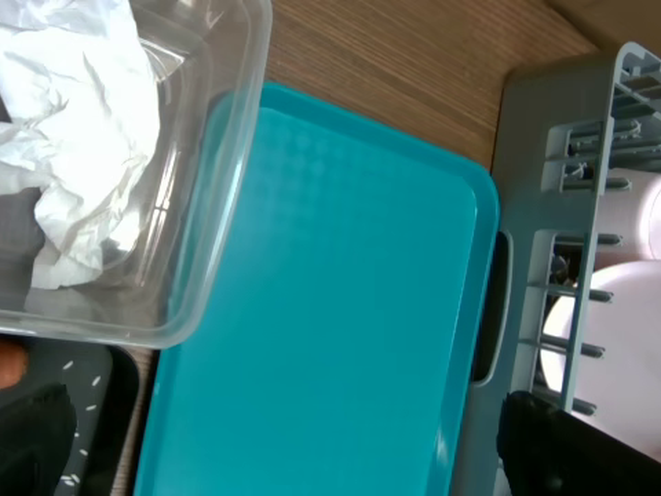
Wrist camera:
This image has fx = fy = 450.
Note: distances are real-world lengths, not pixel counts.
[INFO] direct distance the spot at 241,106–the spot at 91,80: 9.2 cm
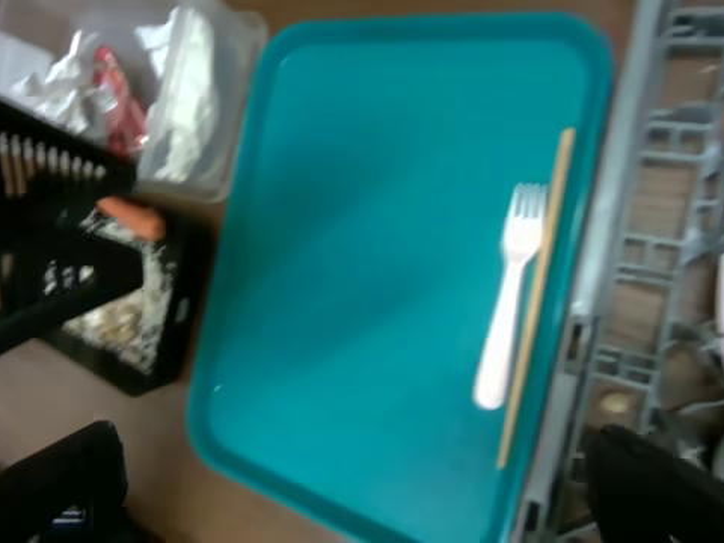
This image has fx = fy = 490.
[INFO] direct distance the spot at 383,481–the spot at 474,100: 30.4 cm
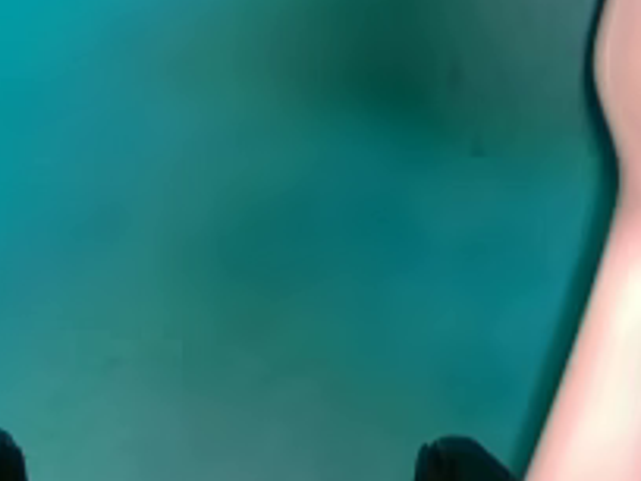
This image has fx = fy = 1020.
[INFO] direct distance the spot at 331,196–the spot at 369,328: 2.1 cm
